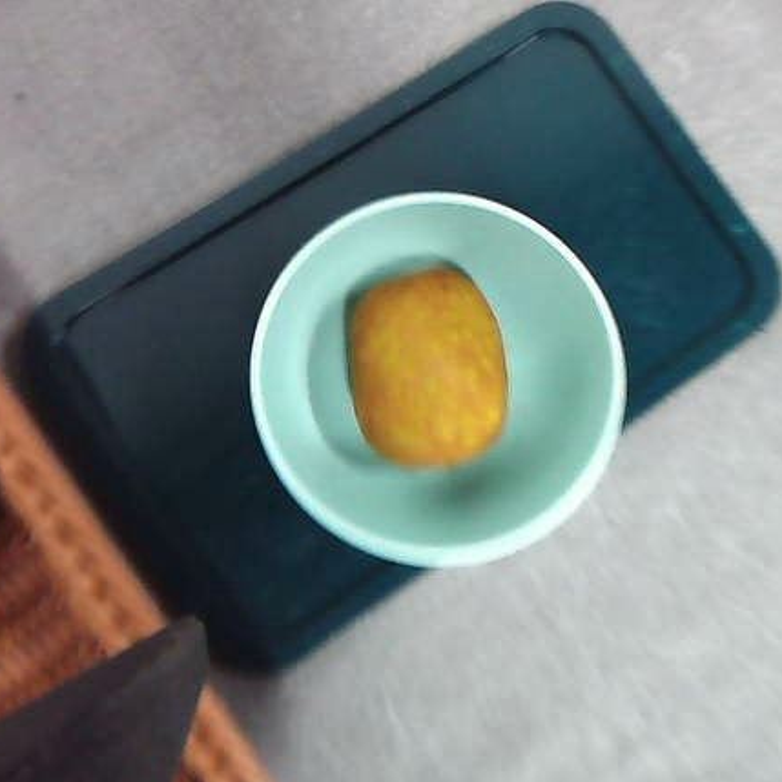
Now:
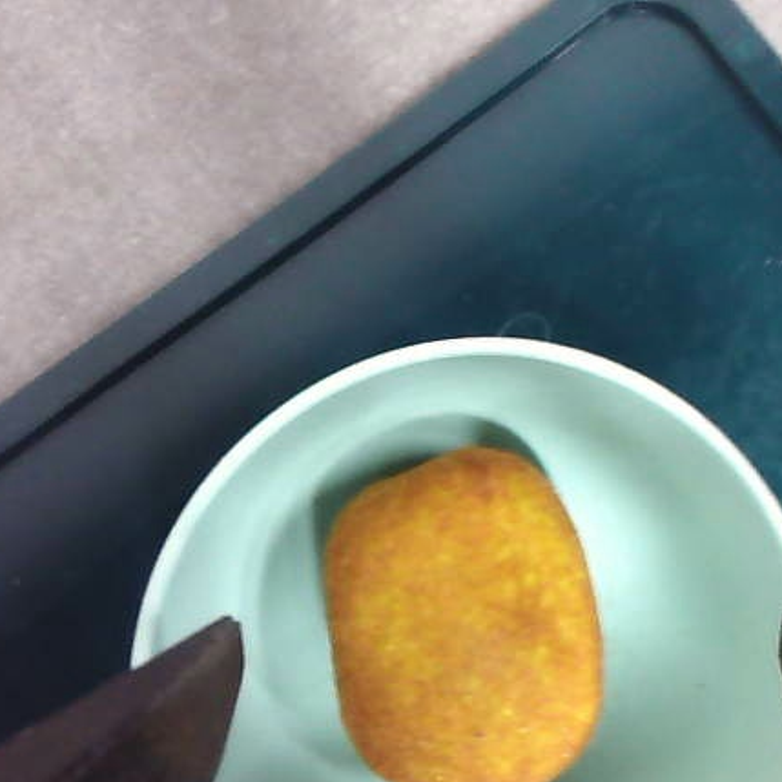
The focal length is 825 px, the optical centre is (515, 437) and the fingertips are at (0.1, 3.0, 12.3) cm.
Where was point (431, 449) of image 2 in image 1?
[413, 273]
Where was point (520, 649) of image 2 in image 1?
[460, 370]
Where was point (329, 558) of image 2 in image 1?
[354, 321]
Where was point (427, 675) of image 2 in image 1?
[407, 377]
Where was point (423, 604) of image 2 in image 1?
[407, 338]
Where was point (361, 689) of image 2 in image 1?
[369, 386]
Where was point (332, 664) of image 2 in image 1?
[350, 389]
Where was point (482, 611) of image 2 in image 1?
[440, 346]
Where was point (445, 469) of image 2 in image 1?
[422, 275]
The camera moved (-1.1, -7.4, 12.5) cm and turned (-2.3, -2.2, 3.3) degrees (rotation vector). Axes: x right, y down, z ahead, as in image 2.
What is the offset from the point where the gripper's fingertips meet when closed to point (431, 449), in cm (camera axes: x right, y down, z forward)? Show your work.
In image 1: (413, 273)
Lens distortion: small
With the camera's turn undone = (413, 273) rotated by (2.3, 2.2, -3.3) degrees = (434, 244)
Parallax in y = 244 − 449 = -205 px
Pixels from centre = 244 − 437 = -193 px
Depth = (focal length × move down − pixels from centre × move ahead) ÷ parallax = (825 × (-7.4) − (-193) × 12.5) ÷ (-205) = (-6105 − (-2412.5)) ÷ (-205) = -3692.5 ÷ (-205) = 18.0 cm
Right of the camera = (x − centre x) × depth ÷ focal length = (431 − 515) × 18.0 ÷ 825 = -1.8 cm
Down from the camera = (y − centre y) × depth ÷ focal length = (449 − 437) × 18.0 ÷ 825 = 0.3 cm
From the fingertips = (right, down, depth) − fingertips = (-1.8, 0.3, 18.0) − (0.1, 3.0, 12.3) = (-1.9, -2.7, 5.7) cm
Between the fingers? no
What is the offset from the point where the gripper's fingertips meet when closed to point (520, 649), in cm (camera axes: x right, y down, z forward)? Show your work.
In image 1: (460, 370)
Lens distortion: small
With the camera's turn undone = (460, 370) rotated by (2.3, 2.2, -3.3) degrees = (487, 339)
Parallax in y = 339 − 649 = -310 px
Pixels from centre = 339 − 437 = -98 px
Depth = (focal length × move down − pixels from centre × move ahead) ÷ parallax = (825 × (-7.4) − (-98) × 12.5) ÷ (-310) = (-6105 − (-1225)) ÷ (-310) = -4880 ÷ (-310) = 15.7 cm
Right of the camera = (x − centre x) × depth ÷ focal length = (520 − 515) × 15.7 ÷ 825 = 0.1 cm
Down from the camera = (y − centre y) × depth ÷ focal length = (649 − 437) × 15.7 ÷ 825 = 4.0 cm
From the fingertips = (right, down, depth) − fingertips = (0.1, 4.0, 15.7) − (0.1, 3.0, 12.3) = (0.0, 1.0, 3.4) cm
Between the fingers? no
